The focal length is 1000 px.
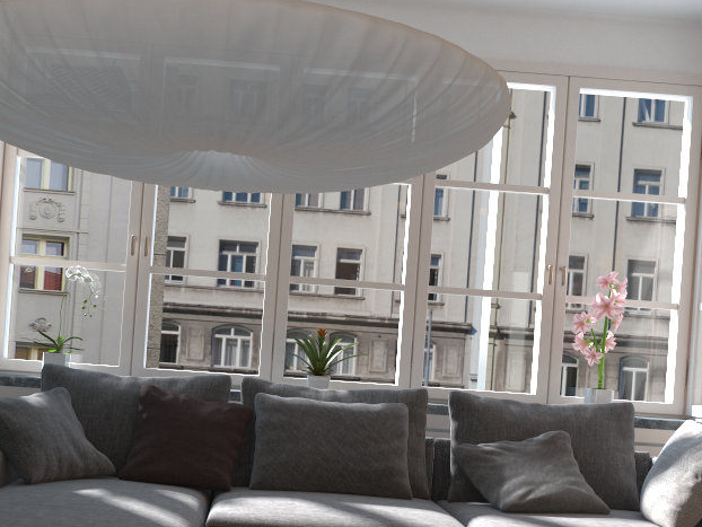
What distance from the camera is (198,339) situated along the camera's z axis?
199 feet

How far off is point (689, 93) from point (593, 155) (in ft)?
167

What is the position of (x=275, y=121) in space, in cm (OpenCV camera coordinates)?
(-16, -30, 216)

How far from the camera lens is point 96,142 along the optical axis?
92.9 inches

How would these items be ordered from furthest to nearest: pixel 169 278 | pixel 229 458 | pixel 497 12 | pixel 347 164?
pixel 169 278
pixel 497 12
pixel 229 458
pixel 347 164

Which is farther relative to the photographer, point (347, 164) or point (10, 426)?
point (10, 426)

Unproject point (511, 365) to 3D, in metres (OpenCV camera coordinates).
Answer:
(8.66, 5.51, 54.35)

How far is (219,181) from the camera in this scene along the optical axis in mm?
2803

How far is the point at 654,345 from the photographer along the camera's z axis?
172ft

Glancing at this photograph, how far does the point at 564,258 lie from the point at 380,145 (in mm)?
2910

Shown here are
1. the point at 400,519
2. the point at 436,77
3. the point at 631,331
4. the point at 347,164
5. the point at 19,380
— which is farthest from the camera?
the point at 631,331

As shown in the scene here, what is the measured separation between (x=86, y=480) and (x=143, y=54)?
7.57 ft

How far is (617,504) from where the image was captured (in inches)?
167

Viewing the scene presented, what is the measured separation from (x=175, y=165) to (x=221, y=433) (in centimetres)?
165

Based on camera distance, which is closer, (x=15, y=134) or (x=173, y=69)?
(x=173, y=69)

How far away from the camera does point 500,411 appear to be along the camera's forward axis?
4.34 metres

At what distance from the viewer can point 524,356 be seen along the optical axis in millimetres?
54263

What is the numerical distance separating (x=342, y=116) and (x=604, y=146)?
54.5m

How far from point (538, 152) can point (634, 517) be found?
52869 mm

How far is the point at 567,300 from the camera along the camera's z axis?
507 centimetres

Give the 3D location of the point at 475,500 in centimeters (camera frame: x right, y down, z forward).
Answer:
(52, 99, 416)

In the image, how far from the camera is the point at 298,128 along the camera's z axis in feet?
7.22

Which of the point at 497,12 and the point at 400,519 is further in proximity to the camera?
the point at 497,12
